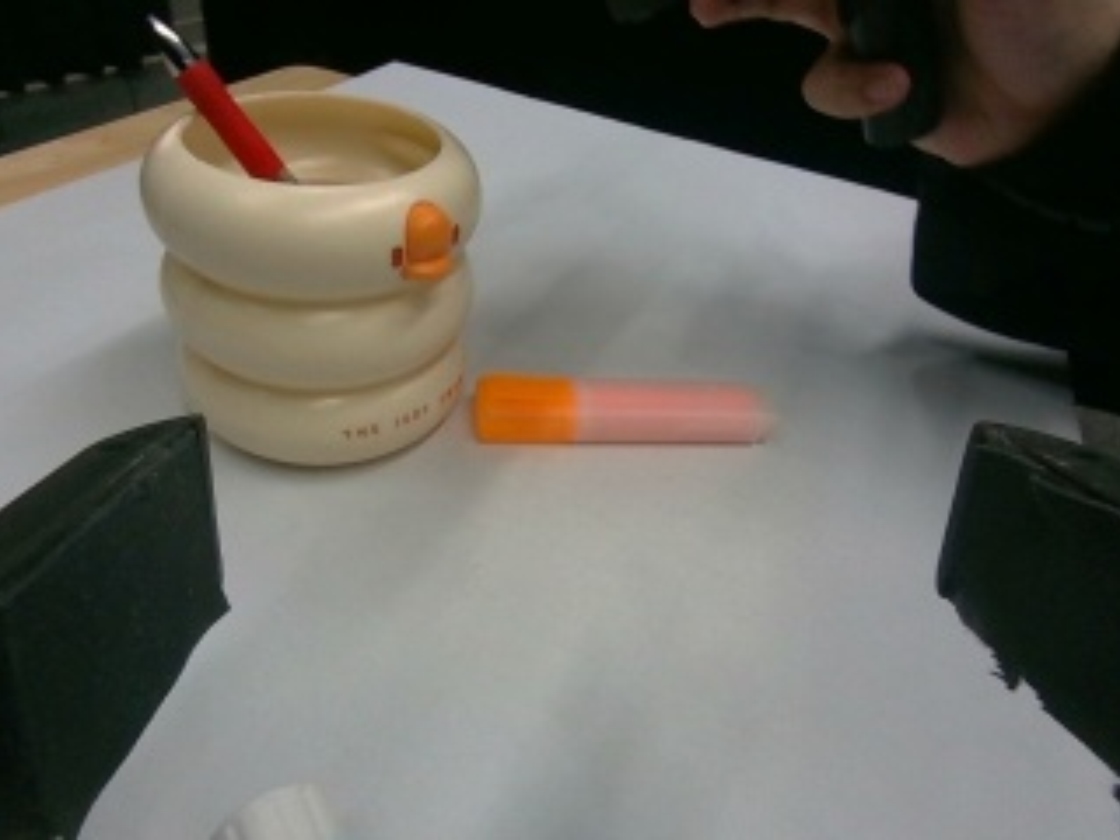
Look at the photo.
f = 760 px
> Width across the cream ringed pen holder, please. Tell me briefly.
3.8 inches, roughly.
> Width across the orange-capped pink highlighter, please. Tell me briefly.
0.9 inches, roughly.
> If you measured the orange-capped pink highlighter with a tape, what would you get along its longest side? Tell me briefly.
It's 4.5 inches long.
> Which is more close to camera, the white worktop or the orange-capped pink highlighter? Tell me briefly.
The white worktop, I think.
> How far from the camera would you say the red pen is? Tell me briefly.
I'd say 8.8 inches.
